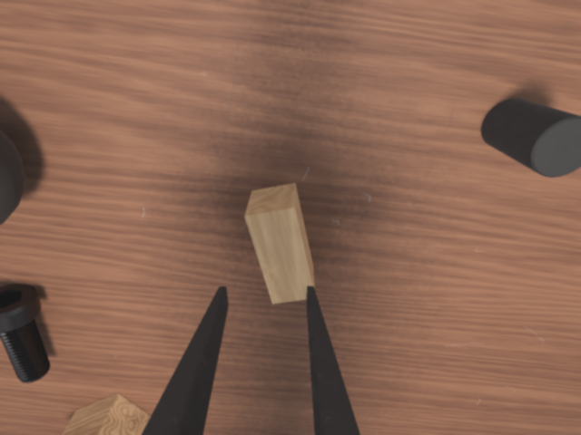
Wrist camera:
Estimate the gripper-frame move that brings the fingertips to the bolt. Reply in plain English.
168 millimetres to the left, 71 millimetres down and 44 millimetres forward in the hand's frame.

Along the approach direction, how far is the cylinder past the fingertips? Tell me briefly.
Roughly 14 millimetres ahead of the tips.

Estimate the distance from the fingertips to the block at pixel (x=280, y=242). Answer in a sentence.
The fingertips are 30 millimetres from the block at pixel (x=280, y=242).

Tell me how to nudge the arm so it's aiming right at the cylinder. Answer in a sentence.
Translate 105 millimetres to the right and 67 millimetres up.

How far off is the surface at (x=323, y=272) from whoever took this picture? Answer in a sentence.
That's 207 millimetres.

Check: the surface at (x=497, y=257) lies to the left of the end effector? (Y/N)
N

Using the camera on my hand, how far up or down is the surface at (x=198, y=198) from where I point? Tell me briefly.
21 millimetres up in the tool frame.

